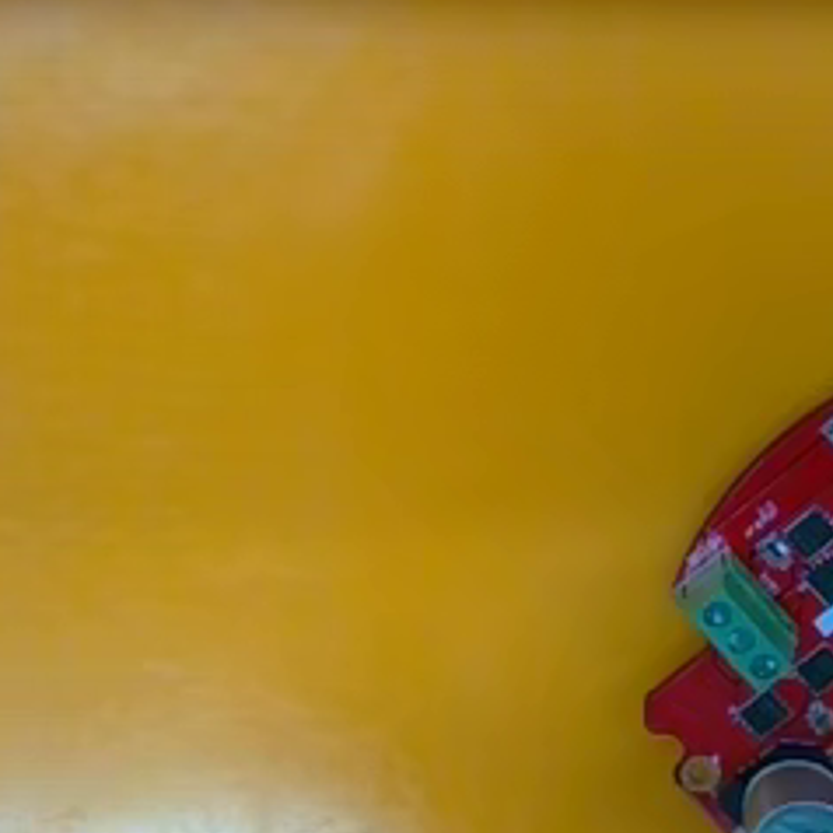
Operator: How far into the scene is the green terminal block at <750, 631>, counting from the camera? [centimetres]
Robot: about 19.5 cm
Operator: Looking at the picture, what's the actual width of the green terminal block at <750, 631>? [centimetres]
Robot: about 1.1 cm
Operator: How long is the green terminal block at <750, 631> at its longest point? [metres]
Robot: about 0.019 m
